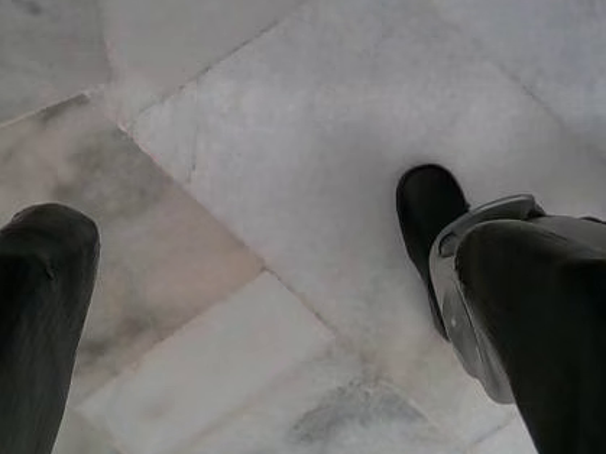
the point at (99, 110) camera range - 64.6 centimetres
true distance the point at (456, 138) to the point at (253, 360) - 33.2 centimetres
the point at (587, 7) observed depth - 59.7 centimetres
